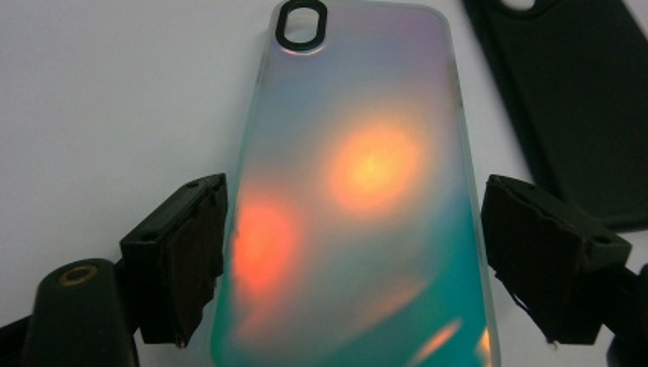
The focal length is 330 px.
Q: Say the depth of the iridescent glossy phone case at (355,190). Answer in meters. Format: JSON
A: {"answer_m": 0.090}
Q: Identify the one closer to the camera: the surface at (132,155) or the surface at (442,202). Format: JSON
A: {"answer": "surface at (442,202)"}
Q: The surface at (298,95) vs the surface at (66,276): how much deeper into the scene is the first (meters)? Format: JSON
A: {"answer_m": 0.043}
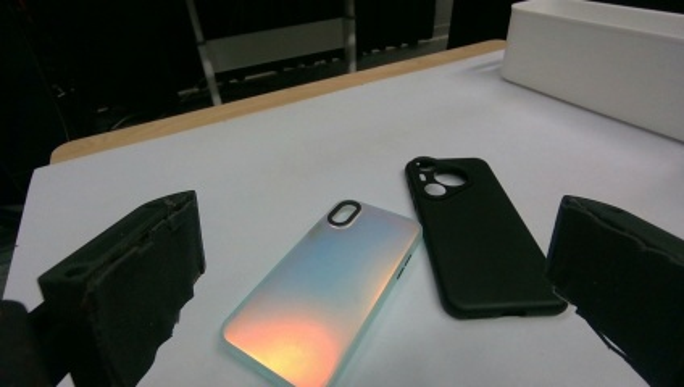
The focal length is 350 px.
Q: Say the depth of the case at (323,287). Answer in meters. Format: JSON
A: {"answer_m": 0.225}
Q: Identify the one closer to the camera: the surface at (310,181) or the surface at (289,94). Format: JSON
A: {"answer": "surface at (310,181)"}
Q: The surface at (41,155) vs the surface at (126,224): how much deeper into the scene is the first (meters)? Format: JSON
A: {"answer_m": 1.083}
